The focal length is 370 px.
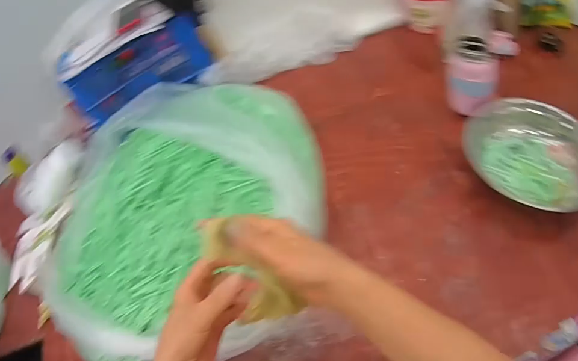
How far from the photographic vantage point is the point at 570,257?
43.5 centimetres

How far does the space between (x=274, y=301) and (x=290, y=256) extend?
0.188ft

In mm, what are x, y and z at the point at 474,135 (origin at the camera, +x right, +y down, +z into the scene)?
(296, -83, 541)

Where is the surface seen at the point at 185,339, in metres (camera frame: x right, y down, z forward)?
(-0.096, 0.141, 0.303)

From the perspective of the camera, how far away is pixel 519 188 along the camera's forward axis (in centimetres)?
50.8

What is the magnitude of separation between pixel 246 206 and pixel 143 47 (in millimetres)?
478

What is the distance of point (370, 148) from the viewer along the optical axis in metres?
0.670

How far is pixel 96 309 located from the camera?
0.527 meters

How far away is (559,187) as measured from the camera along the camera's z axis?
19.24 inches

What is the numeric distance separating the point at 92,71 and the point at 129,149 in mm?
235

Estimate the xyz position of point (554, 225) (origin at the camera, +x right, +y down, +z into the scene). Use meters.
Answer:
(0.416, 0.049, 0.468)

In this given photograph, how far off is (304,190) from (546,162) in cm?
42.8

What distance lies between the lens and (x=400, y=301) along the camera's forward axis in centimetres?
31.7

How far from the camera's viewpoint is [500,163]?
0.549 meters

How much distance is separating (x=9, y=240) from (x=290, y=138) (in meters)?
1.393

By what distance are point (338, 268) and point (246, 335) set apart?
0.213 m

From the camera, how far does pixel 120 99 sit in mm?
832

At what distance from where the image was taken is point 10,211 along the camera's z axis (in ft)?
4.285
